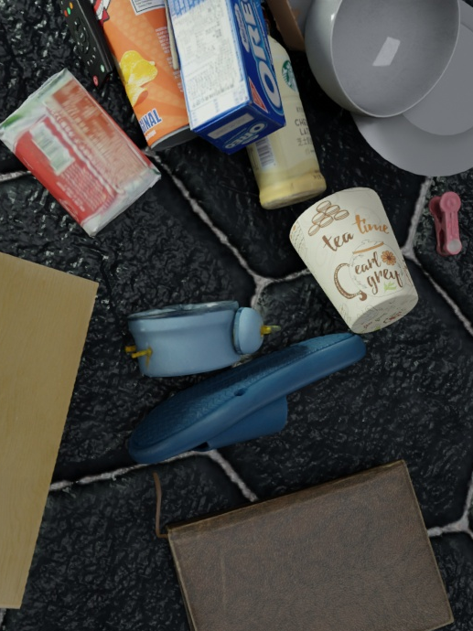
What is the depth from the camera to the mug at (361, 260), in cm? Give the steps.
Opposite edges: (323, 197), (388, 325)
Physical size parallel to the image plane ≈ 12.0 cm
Size in pixels = √((388 - 323)² + (325 - 197)²) = 144 px
Focal length ≈ 840 px
Depth = focal length · physical size / size in pixels = 840 · 12.0 / 144 = 70.0 cm
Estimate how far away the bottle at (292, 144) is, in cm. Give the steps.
Opposite edges: (269, 39), (315, 197)
Physical size parallel to the image plane ≈ 13.8 cm
Size in pixels = √((315 - 269)² + (197 - 39)²) = 165 px
Depth = focal length · physical size / size in pixels = 840 · 13.8 / 165 = 70.3 cm
